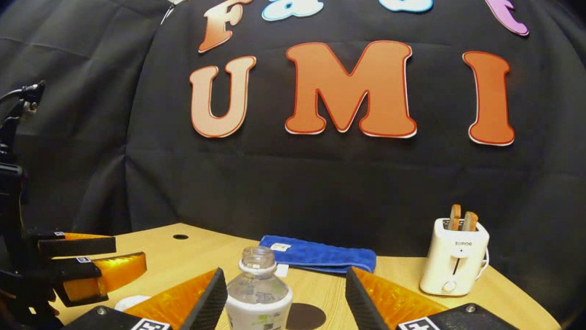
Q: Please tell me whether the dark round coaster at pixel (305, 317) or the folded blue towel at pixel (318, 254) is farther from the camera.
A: the folded blue towel
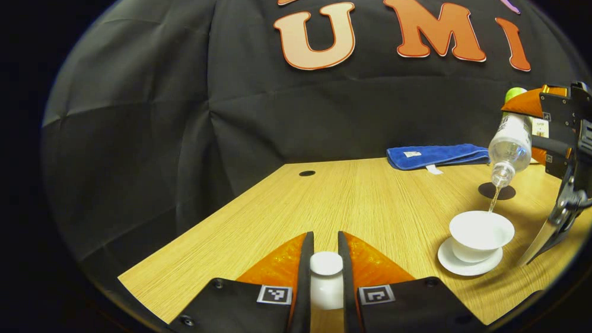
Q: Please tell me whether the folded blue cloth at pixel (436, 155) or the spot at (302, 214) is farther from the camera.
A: the folded blue cloth at pixel (436, 155)
